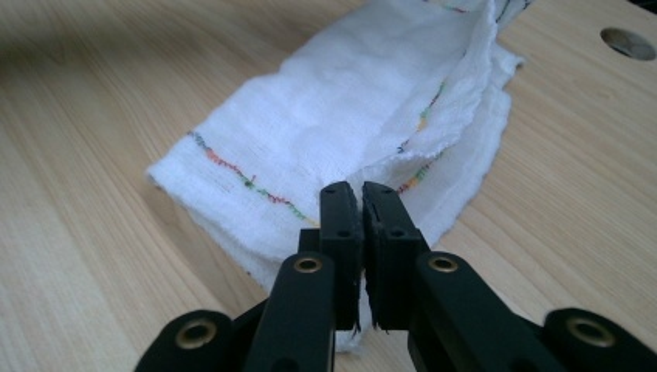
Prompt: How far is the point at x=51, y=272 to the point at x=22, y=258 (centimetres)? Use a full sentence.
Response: A straight line from the point at x=51, y=272 to the point at x=22, y=258 would be 1.5 centimetres long.

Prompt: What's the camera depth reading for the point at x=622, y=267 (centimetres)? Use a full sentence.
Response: From the viewpoint of this photo, the point at x=622, y=267 is 17.7 centimetres away.

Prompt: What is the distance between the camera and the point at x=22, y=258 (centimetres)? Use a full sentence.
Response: The point at x=22, y=258 sits 14.3 centimetres from the camera.

